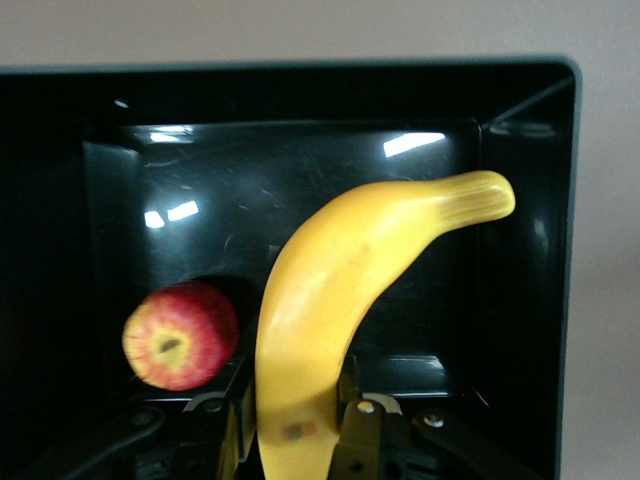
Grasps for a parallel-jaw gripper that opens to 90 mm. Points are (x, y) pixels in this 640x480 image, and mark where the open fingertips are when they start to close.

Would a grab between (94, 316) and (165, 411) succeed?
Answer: No

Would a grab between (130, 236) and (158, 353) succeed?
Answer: No

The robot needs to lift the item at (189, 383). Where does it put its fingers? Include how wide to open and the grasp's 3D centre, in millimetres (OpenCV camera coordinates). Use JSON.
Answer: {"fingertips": [[143, 283], [235, 374]], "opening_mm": 90, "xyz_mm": [-93, 60, 270]}

